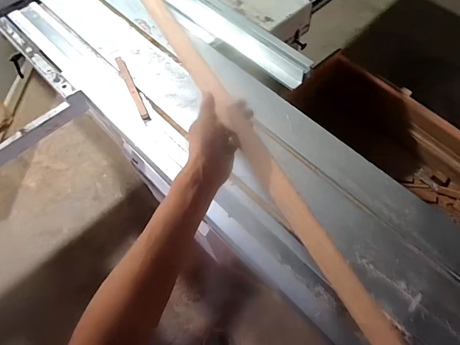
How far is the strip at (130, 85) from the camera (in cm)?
90.9
